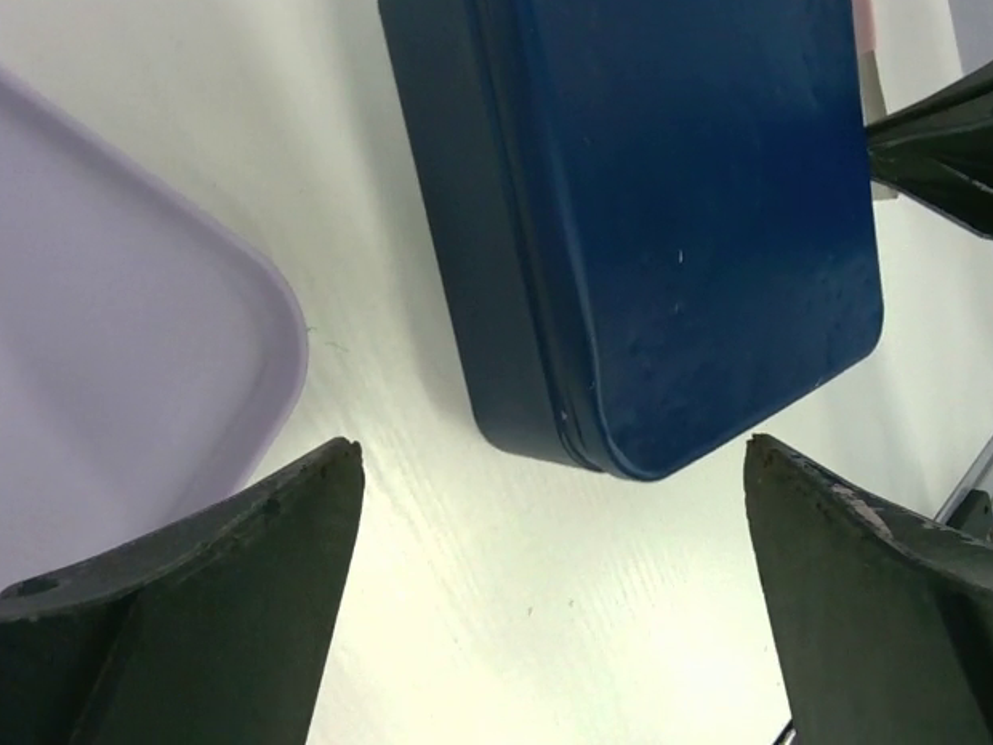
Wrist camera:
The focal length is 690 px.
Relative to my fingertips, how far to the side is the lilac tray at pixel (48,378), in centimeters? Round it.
Roughly 13 cm left.
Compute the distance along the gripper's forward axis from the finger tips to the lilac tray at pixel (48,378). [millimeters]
29 mm.
